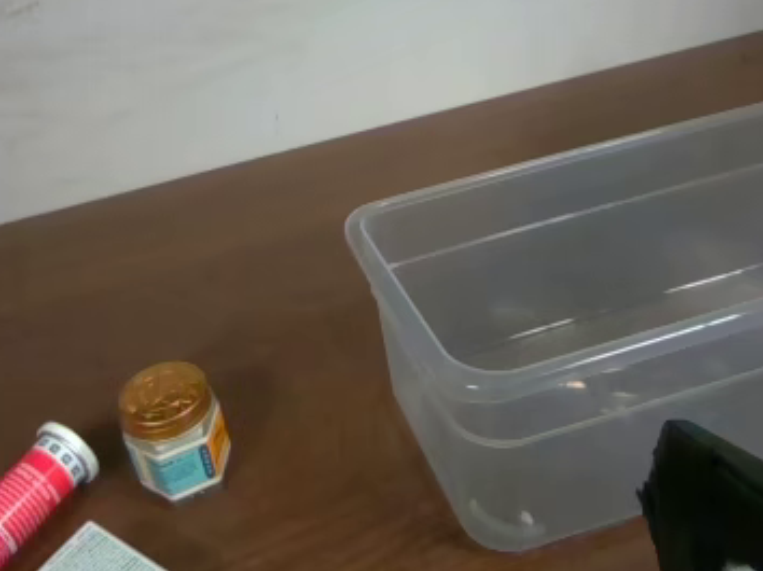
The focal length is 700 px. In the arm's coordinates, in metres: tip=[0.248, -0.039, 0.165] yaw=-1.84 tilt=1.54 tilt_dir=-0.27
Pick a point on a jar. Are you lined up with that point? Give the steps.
Jar: at (171, 429)
Going straight down, the gripper lands: below the picture
Offset right in the picture ≈ -0.080 m
Offset up in the picture ≈ 0.148 m
Picture right, in the arm's axes = (cos(yaw), sin(yaw)) = (cos(-1.84), sin(-1.84)) = (-0.266, -0.964)
Picture up, in the arm's axes = (-sin(yaw), cos(yaw)) = (0.964, -0.266)
Move = offset right × picture right + offset up × picture up = -0.080 × (-0.266, -0.964) + 0.148 × (0.964, -0.266) = (0.164, 0.038) m
Target = tip + move = (0.248, -0.039) + (0.164, 0.038) = (0.412, -0.001) m
Length of the move = √(0.164² + 0.038²) = 0.168 m
Lined up (within 0.02 m)? 0.168 ≥ 0.02, so no
